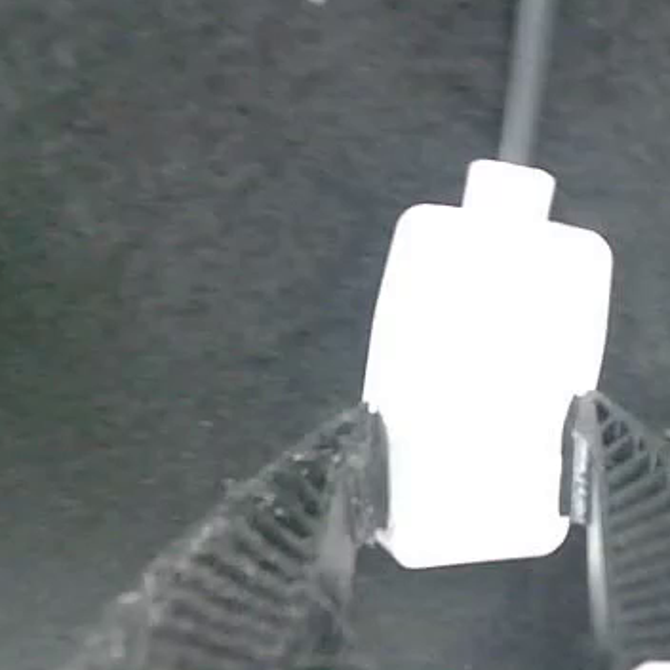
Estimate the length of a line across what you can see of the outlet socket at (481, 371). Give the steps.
True span ≈ 6.0 cm
Endpoints: (446, 565), (519, 166)
Span in pixels = √((519 - 446)² + (565 - 166)²) = 406 px
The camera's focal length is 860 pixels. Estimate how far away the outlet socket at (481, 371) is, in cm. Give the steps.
Distance from the camera = focal length · true span / span in pixels = 860 · 6.0 / 406 = 12.7 cm
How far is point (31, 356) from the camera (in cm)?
13.6
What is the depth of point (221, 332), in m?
0.14
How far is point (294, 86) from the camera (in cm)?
13.0
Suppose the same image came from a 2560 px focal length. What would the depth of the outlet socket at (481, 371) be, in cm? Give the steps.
Distance from the camera = focal length · true span / span in pixels = 2560 · 6.0 / 406 = 37.8 cm
